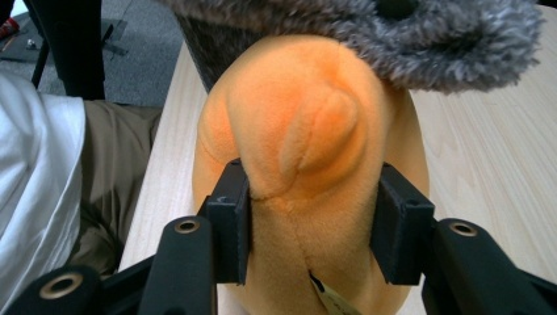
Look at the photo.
camera proximity the point at (75, 112) vs the point at (376, 264) = point at (376, 264)
the point at (250, 242) / the point at (364, 257) distance (millimeters) = 35
depth reading for the point at (306, 110) (millimeters) = 74
depth of the point at (364, 257) (millimeters) = 88
sensor-to-point at (264, 206) distance (millimeters) = 82
